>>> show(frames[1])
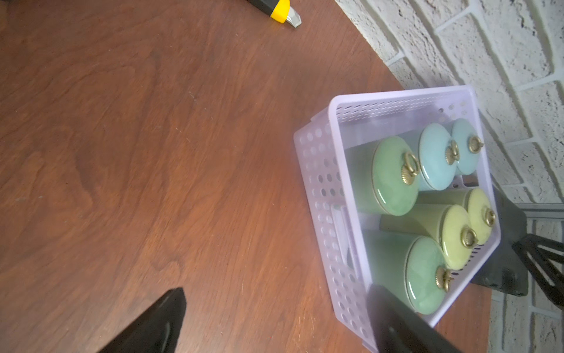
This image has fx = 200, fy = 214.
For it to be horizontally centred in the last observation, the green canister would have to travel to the left.
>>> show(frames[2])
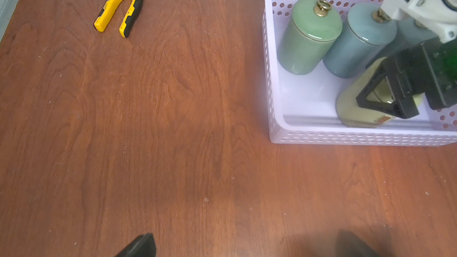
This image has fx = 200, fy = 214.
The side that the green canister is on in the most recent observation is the right.
